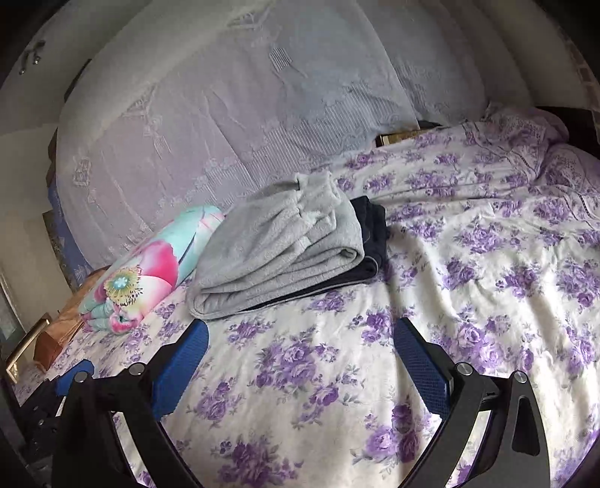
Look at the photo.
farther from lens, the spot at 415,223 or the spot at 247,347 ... the spot at 415,223
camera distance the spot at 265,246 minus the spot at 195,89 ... -23 centimeters
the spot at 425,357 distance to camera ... 7 centimeters
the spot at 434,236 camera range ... 27 centimeters
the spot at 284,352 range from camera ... 21 centimeters
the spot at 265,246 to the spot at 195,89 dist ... 60 centimeters
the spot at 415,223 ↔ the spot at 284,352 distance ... 24 centimeters
